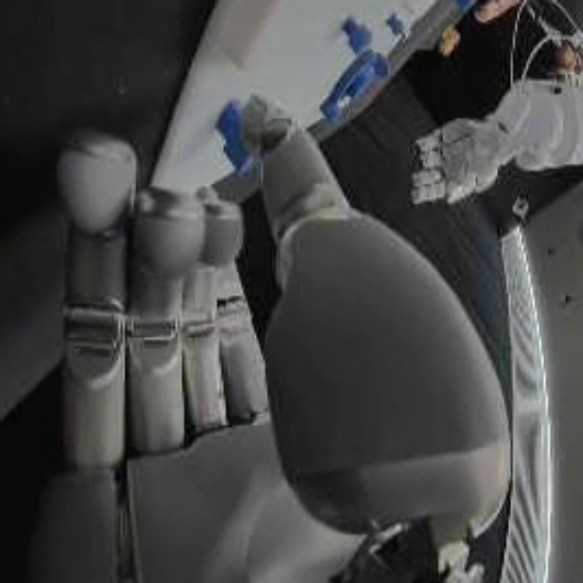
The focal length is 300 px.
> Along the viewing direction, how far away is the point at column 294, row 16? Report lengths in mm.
95 mm
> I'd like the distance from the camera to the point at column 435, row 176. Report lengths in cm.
38.0 cm
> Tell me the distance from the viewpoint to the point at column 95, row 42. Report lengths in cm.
5.7 cm
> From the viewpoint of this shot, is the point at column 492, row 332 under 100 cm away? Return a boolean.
False
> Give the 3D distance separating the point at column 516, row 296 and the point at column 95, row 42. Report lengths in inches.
117.2 in
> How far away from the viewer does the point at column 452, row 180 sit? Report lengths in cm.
36.9 cm
